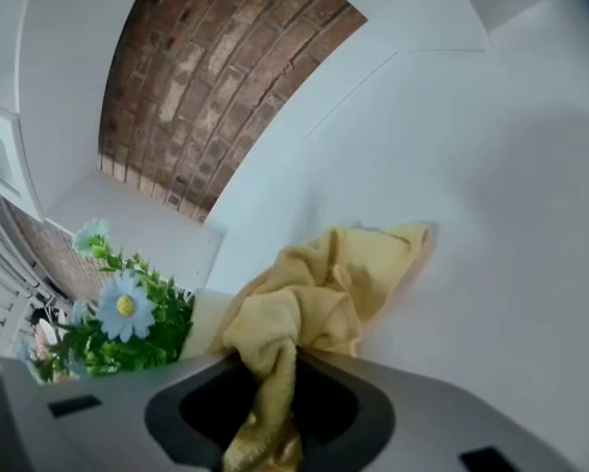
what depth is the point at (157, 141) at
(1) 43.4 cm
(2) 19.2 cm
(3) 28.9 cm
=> (1) 43.4 cm
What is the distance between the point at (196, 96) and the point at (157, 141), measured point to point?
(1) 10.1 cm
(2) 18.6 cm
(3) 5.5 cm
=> (2) 18.6 cm
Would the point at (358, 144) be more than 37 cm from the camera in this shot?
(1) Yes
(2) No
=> (2) No
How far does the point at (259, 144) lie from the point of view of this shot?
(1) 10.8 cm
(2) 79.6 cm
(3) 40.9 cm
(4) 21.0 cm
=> (3) 40.9 cm
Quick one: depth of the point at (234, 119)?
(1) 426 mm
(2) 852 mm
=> (1) 426 mm
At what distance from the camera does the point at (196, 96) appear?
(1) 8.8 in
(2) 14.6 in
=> (2) 14.6 in
